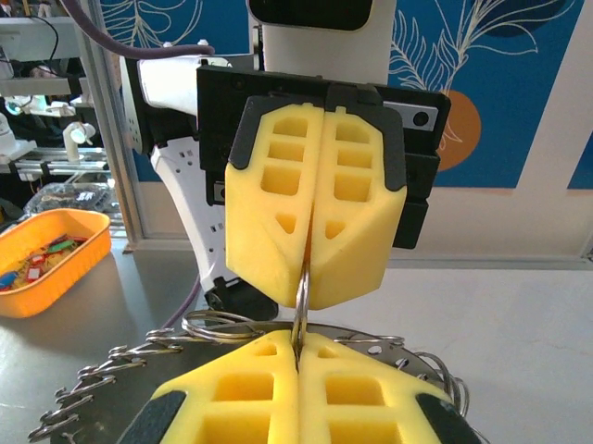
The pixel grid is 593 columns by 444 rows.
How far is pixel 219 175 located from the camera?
16.5 centimetres

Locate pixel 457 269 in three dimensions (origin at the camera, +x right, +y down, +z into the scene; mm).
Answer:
(321, 94, 717)

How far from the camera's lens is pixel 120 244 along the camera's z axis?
0.749 metres

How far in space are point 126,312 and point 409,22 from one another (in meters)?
0.654

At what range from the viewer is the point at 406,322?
23.35 inches

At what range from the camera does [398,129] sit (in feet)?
0.379

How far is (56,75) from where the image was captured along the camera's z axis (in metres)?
0.701

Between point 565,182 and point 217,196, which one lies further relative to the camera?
point 565,182

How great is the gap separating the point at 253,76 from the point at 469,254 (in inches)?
31.56

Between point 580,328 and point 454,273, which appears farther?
point 454,273

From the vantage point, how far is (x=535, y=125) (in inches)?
26.48

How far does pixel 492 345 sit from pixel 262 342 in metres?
0.588

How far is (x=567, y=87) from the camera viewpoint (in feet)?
2.091

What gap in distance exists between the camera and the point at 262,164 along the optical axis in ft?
0.330

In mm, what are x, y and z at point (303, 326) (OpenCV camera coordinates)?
(2, 25, 85)

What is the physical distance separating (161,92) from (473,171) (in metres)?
0.602

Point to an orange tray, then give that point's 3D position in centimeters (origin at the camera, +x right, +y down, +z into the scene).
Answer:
[56, 283], at (-38.7, 10.0, 58.5)

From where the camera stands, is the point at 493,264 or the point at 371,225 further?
the point at 493,264
